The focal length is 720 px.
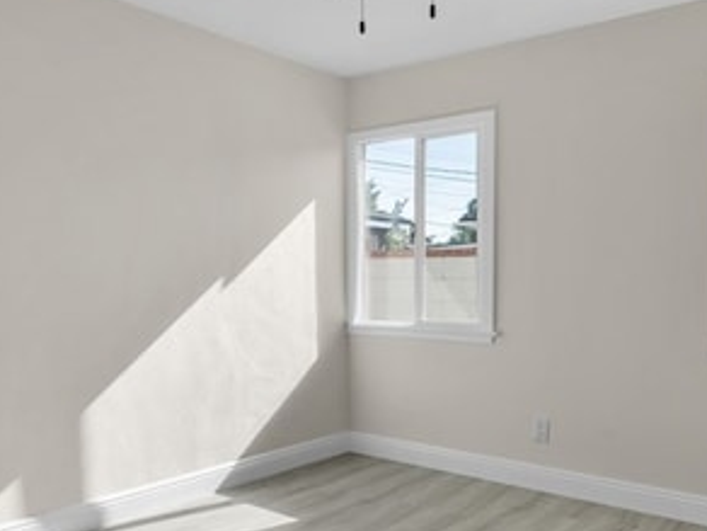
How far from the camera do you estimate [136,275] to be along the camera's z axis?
3548 mm

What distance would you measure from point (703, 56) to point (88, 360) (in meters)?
3.31

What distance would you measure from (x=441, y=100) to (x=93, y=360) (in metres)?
2.62

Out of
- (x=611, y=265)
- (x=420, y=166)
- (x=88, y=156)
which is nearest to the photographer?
(x=88, y=156)

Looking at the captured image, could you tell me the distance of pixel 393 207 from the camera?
16.0 ft

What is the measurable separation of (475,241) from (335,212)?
3.25 ft

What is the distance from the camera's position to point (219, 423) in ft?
13.1

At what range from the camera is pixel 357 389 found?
4.91 m

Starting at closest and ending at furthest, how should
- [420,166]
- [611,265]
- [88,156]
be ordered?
[88,156] < [611,265] < [420,166]

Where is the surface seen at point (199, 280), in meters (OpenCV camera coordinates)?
(-0.85, 0.08, 3.88)

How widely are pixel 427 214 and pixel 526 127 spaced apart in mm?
837

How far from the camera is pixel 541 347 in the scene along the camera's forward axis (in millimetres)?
4149

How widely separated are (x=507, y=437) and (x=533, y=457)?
7.2 inches

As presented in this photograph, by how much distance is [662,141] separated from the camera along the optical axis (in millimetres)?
3794

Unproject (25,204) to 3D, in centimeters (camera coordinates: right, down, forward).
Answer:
(-146, -27, 307)

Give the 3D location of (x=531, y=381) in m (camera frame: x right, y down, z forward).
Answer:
(1.00, 0.67, 4.17)

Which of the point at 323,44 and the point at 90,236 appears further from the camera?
the point at 323,44

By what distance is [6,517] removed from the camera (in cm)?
295

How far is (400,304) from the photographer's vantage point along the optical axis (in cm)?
482

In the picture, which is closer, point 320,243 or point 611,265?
point 611,265

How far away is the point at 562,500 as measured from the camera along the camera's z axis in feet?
12.9

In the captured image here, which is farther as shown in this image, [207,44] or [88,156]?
[207,44]

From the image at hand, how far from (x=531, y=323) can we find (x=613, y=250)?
1.97 feet
